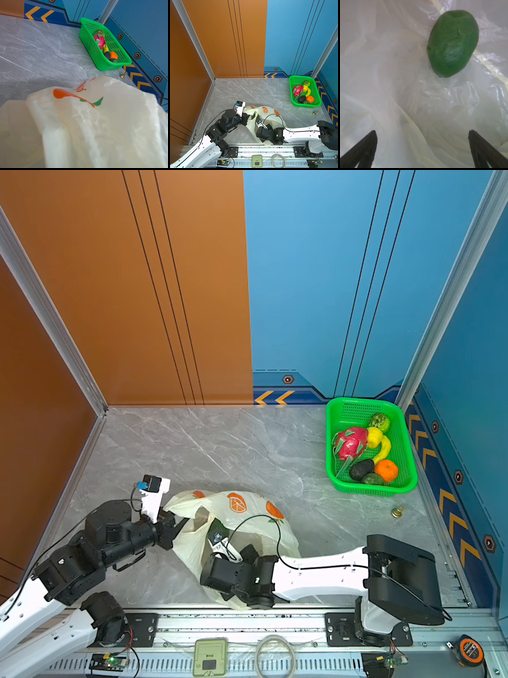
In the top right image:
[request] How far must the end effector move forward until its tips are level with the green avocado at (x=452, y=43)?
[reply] 5.9 cm
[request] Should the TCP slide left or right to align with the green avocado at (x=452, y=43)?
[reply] Right
